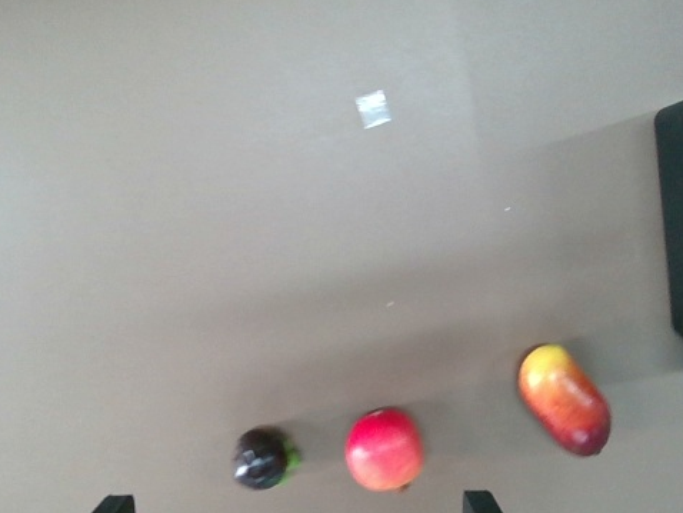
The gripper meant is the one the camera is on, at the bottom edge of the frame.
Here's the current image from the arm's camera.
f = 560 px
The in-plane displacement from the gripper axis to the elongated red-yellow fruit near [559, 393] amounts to 22.1 cm right and 6.2 cm down.
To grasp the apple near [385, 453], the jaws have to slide right.
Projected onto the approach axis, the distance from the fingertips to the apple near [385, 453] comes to 36.2 cm.
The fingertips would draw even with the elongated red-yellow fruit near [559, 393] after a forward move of 35.7 cm.
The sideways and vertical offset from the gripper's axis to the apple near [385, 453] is 5.6 cm right and 12.2 cm down.
